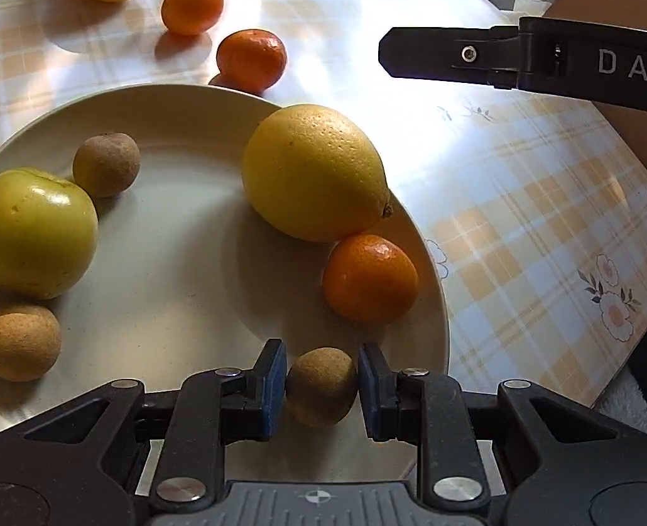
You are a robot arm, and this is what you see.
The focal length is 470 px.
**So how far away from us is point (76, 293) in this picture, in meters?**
Roughly 0.160 meters.

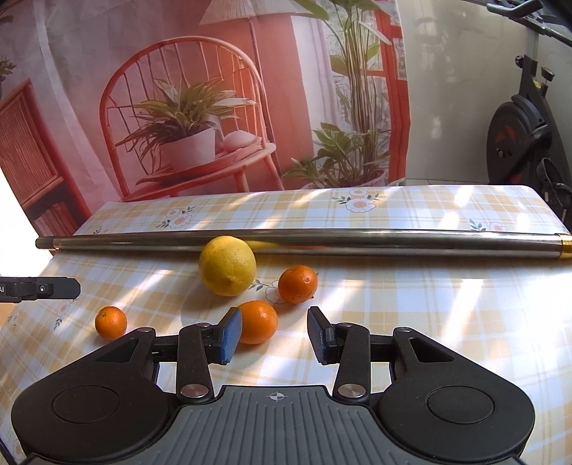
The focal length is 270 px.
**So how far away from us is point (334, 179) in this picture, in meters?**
Roughly 0.808 meters.

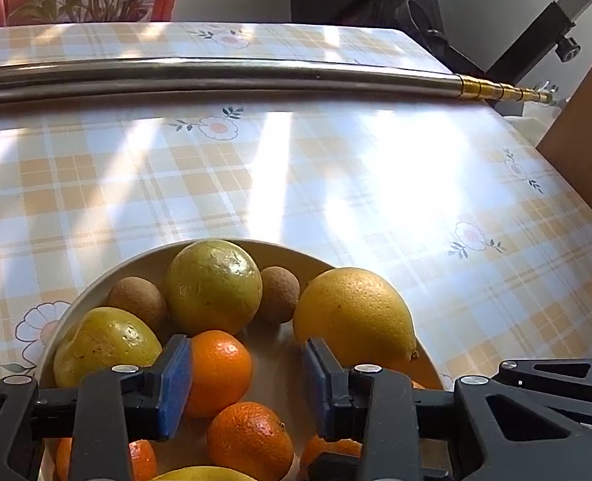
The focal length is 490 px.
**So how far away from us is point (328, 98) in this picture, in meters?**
Roughly 0.455 meters.

